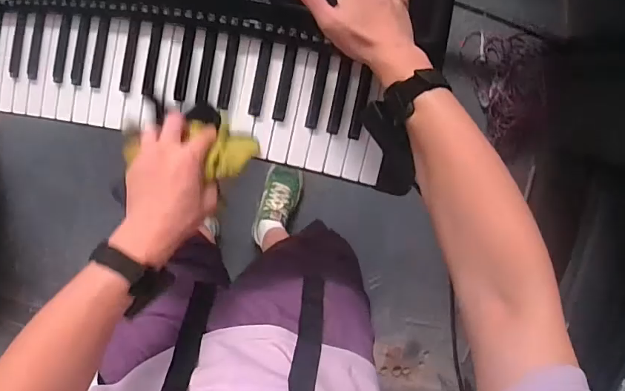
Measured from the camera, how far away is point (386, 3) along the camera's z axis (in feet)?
1.481

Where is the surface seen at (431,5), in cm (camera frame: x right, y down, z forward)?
(14.9, -21.5, 48.3)

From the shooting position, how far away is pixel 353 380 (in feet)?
1.653

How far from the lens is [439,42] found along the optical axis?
1.636ft

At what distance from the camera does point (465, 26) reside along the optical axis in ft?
4.876

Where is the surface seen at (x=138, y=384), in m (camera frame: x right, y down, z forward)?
(-0.198, 0.224, 0.477)

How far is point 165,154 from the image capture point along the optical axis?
44.7 cm

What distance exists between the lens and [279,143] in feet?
1.798

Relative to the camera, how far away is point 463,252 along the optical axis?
0.342 m

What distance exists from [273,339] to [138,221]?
0.217 meters

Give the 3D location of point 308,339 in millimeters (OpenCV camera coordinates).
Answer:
(0, 172, 533)

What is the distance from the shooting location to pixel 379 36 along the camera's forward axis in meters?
0.430

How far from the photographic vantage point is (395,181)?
0.562 meters
